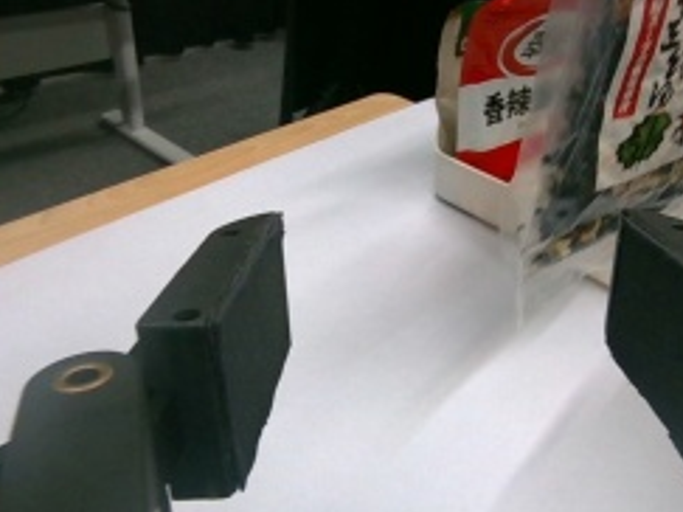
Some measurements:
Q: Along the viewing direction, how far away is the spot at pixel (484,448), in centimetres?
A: 35
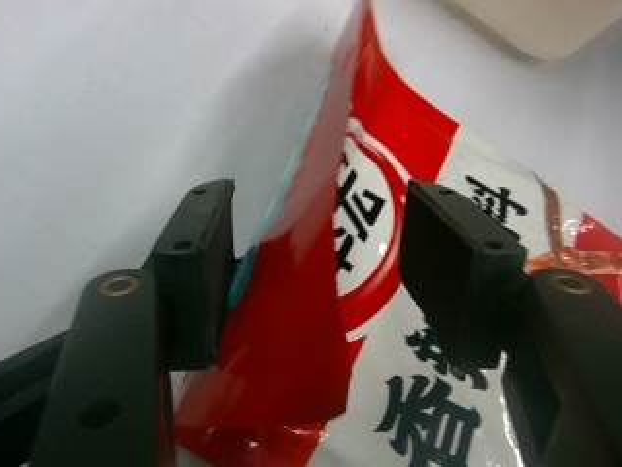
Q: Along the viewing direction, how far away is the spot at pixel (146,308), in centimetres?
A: 7
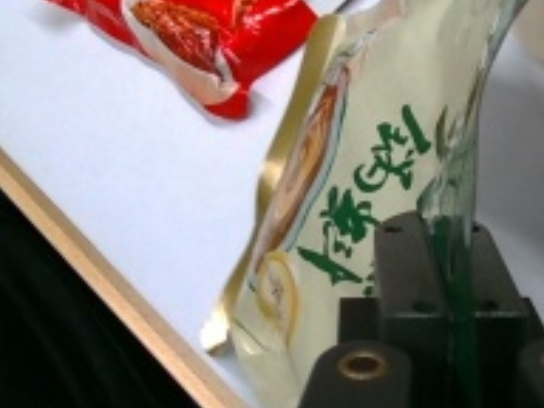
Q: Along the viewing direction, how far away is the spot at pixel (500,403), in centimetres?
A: 7
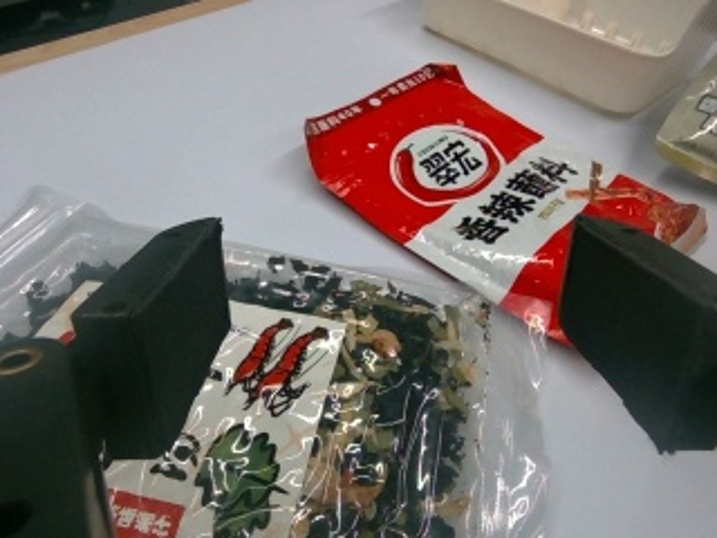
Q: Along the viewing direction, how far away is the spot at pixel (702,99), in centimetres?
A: 31
